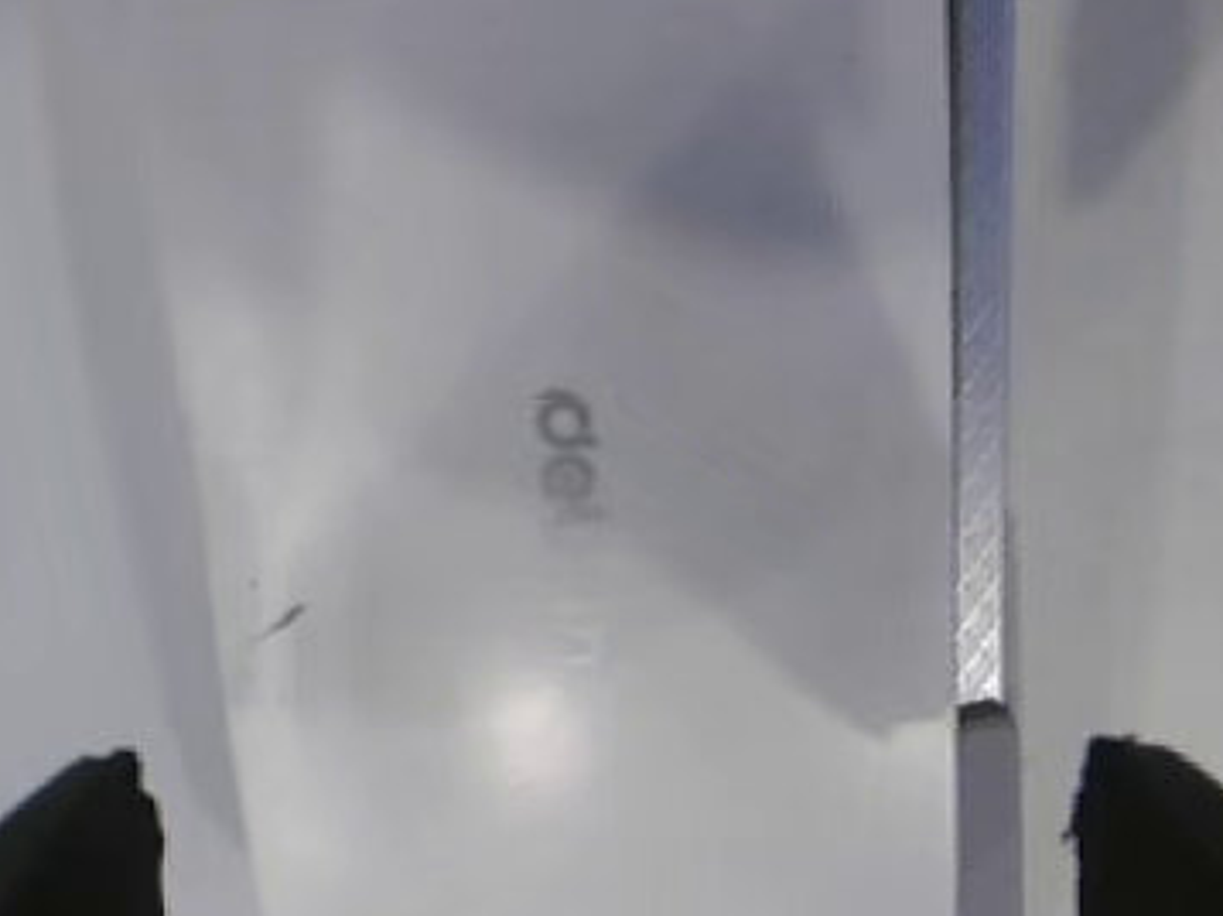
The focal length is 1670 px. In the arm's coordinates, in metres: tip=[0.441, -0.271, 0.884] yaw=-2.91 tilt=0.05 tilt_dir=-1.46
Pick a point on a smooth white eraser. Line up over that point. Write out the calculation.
Smooth white eraser: at (568, 428)
Going straight down, the gripper lands at: (602, 682)
Gap right in the picture ~ -0.003 m
Gap up in the picture ~ 0.022 m
Picture right, in the arm's axes = (cos(yaw), sin(yaw)) = (cos(-2.91), sin(-2.91)) = (-0.973, -0.230)
Picture up, in the arm's axes = (-sin(yaw), cos(yaw)) = (0.230, -0.973)
Move = gap right * picture right + gap up * picture up = -0.003 * (-0.973, -0.230) + 0.022 * (0.230, -0.973) = (0.008, -0.021) m
New position = tip + move = (0.441, -0.271) + (0.008, -0.021) = (0.449, -0.292) m
Length of the move = sqrt(0.008**2 + (-0.021)**2) = 0.022 m
Lined up already (within 0.02 m)? 0.022 >= 0.02, so no
